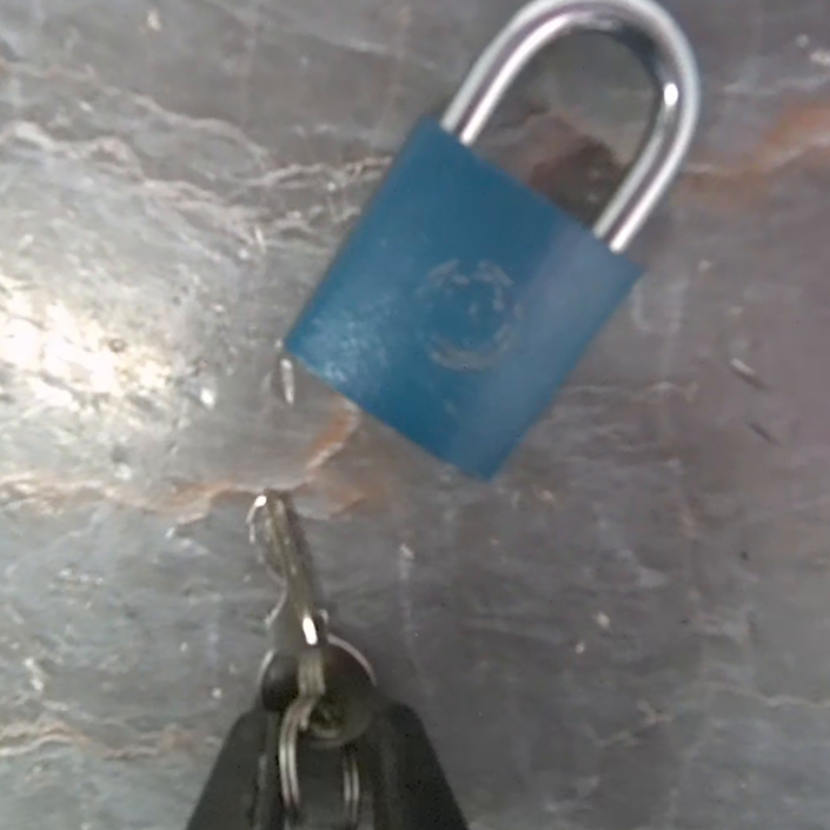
the blue padlock near <455, 314>_width: 24 millimeters
the blue padlock near <455, 314> distance from viewpoint: 72 millimeters
